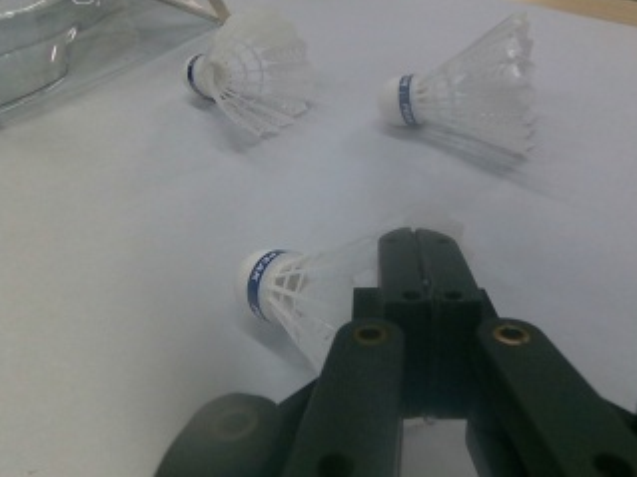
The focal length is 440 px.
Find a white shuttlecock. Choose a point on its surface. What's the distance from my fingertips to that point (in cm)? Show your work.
Where the fingertips would meet: at (409, 262), depth ≈ 11.2 cm
White shuttlecock: at (268, 74), depth ≈ 25.6 cm
Forward = object depth - fingertip depth = 25.6 - 11.2 = 14.4 cm
Right of the fingertips ≈ -7.2 cm
Down from the fingertips ≈ -10.2 cm
Straight-line distance = sqrt(forward^2 + right^2 + down^2) = sqrt(14.4^2 + (-7.2)^2 + (-10.2)^2) = 19.1 cm
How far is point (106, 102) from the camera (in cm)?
28.1
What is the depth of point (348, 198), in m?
0.203
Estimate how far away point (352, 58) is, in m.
0.295
